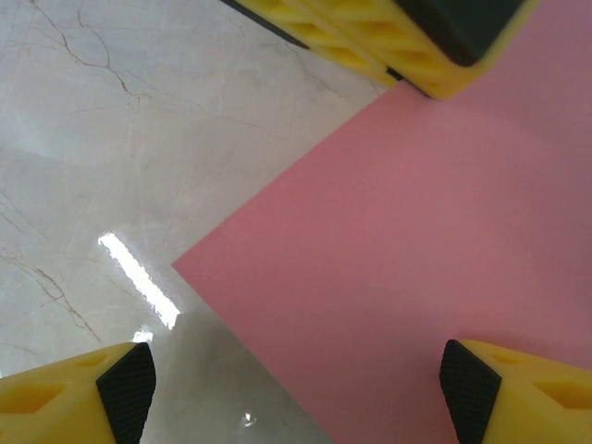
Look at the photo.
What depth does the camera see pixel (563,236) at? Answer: The depth is 10 cm.
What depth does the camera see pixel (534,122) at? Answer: The depth is 10 cm.
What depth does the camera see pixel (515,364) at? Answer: The depth is 7 cm.
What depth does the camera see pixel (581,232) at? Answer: The depth is 10 cm.
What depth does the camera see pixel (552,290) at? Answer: The depth is 10 cm.
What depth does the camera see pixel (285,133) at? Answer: The depth is 11 cm.
